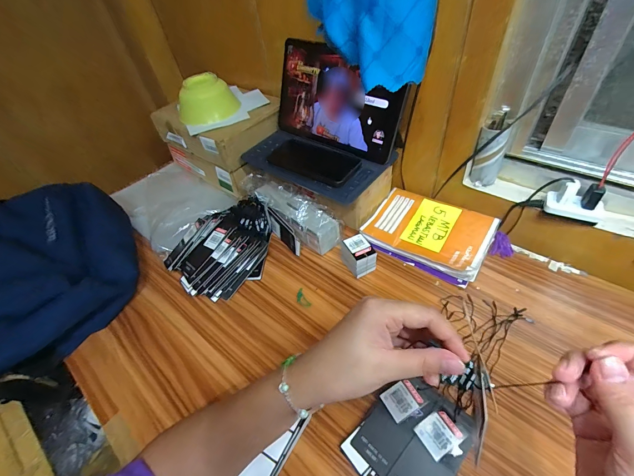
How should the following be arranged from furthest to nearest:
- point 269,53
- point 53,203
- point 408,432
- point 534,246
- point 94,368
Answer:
point 269,53, point 53,203, point 534,246, point 94,368, point 408,432

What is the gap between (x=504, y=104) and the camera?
47.5 centimetres

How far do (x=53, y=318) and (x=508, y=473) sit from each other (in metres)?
0.625

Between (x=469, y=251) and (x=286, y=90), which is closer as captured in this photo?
(x=469, y=251)

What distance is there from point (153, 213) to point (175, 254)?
0.151 metres

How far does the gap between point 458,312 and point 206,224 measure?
45.6cm

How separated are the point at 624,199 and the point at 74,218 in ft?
3.082

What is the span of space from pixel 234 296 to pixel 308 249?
15.7 centimetres

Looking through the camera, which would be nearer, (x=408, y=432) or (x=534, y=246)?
(x=408, y=432)

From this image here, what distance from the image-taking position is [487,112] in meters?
0.490

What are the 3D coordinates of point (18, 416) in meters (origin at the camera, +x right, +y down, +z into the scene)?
(-0.408, 0.244, 0.421)

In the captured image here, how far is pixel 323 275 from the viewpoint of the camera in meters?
0.544

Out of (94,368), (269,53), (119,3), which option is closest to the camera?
(94,368)

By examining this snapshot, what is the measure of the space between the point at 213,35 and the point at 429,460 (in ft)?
3.161

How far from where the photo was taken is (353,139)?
57.3cm

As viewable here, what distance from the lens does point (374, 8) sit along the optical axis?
34.3 centimetres

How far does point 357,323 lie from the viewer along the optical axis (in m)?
0.228

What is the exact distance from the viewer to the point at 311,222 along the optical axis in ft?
1.798

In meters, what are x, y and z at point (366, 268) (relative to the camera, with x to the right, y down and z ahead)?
(0.082, 0.050, 0.514)

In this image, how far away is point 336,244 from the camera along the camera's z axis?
57.7 centimetres

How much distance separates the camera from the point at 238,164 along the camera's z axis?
64.4 cm

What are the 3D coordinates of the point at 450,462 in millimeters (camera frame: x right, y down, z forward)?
(142, 240, 328)

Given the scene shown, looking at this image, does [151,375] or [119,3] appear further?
[119,3]
